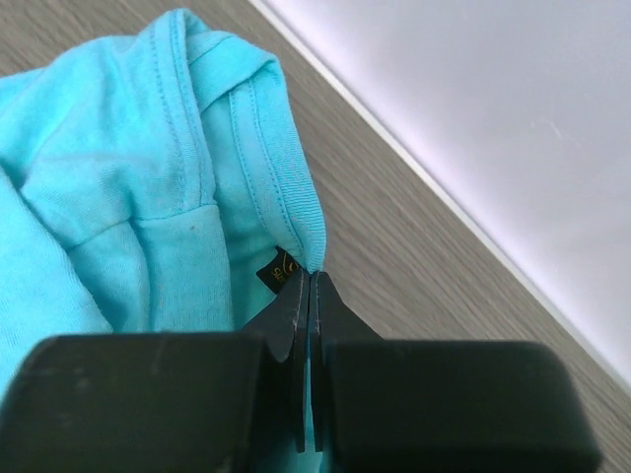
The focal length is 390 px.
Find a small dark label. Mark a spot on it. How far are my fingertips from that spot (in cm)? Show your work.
Where the fingertips would meet: at (309, 282), depth ≈ 14.9 cm
Small dark label: at (279, 266), depth ≈ 14.0 cm
Ahead = object depth − fingertip depth = 14.0 − 14.9 = -0.9 cm
Right of the fingertips ≈ -1.1 cm
Down from the fingertips ≈ -0.7 cm
Straight-line distance = √(ahead² + right² + down²) = √((-0.9)² + (-1.1)² + (-0.7)²) = 1.6 cm
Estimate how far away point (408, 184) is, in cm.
17.8
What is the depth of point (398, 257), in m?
0.170
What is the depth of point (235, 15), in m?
0.156
